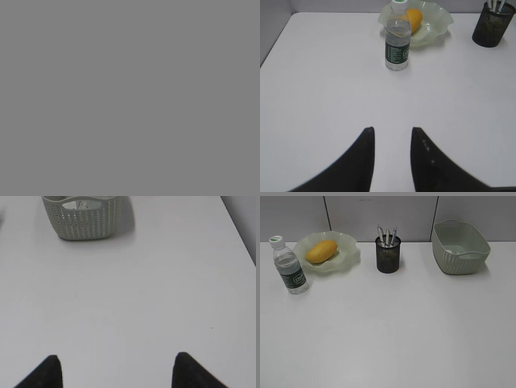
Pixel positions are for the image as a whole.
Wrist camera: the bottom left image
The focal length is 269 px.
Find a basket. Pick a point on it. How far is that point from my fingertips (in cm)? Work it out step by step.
Where the fingertips would meet: at (118, 374), depth ≈ 12.1 cm
Basket: at (84, 217), depth ≈ 48.8 cm
Ahead = object depth - fingertip depth = 48.8 - 12.1 = 36.7 cm
Right of the fingertips ≈ -6.5 cm
Down from the fingertips ≈ -20.7 cm
Distance = √(ahead² + right² + down²) = √(36.7² + (-6.5)² + (-20.7)²) = 42.6 cm
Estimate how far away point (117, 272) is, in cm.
47.7
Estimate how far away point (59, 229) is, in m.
0.513
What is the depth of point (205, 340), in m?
0.388
